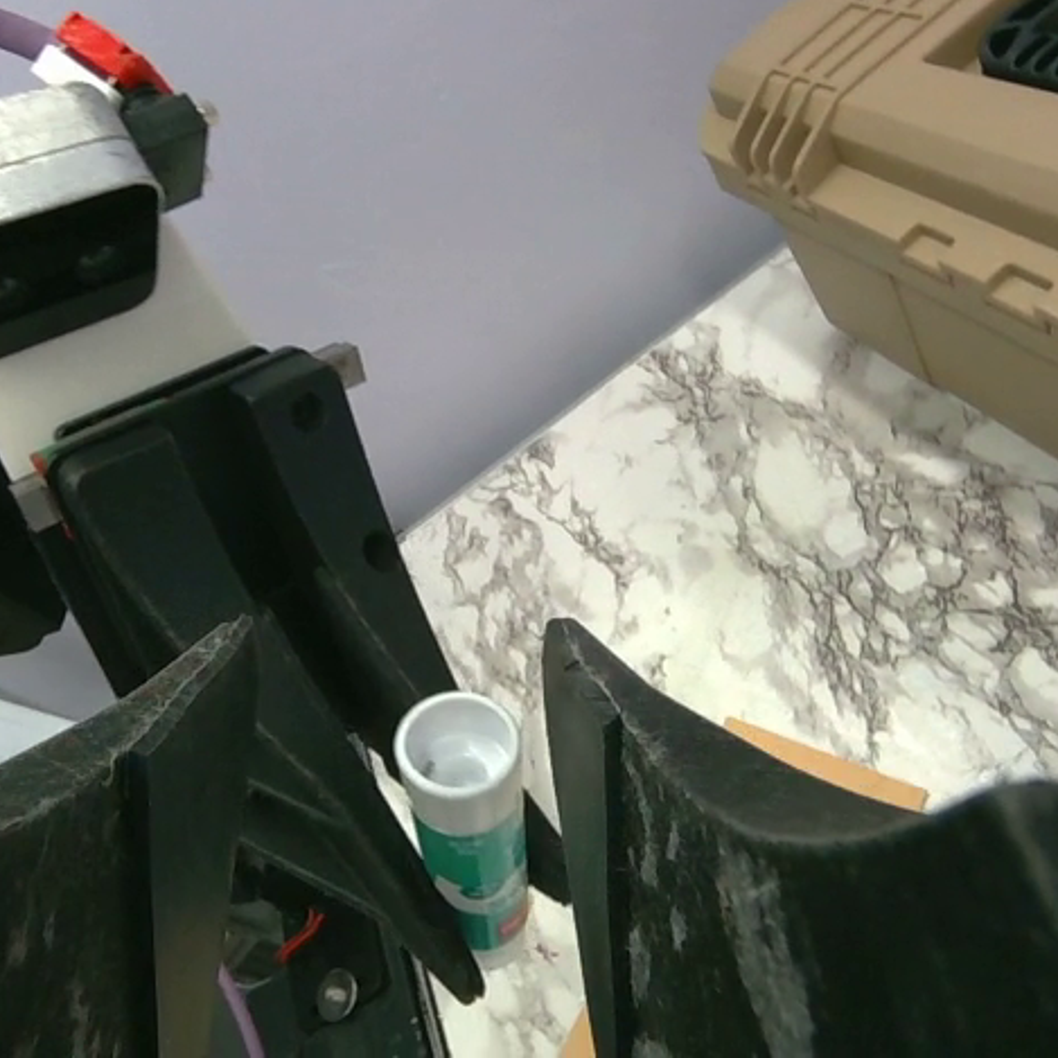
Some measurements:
To fit around the teal-and-white glue stick @ <459, 743>, the fingers should spread 1.7 cm.
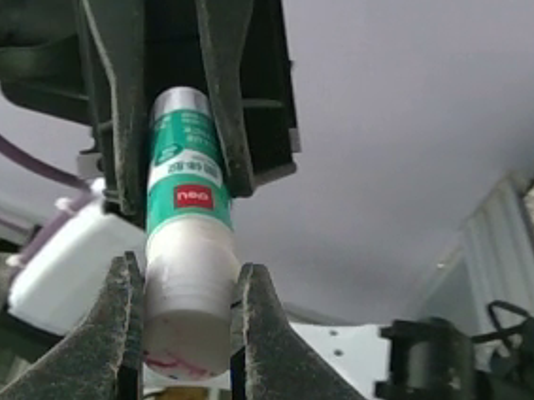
To fit around the glue stick @ <189, 238>, the fingers should spread 1.8 cm.
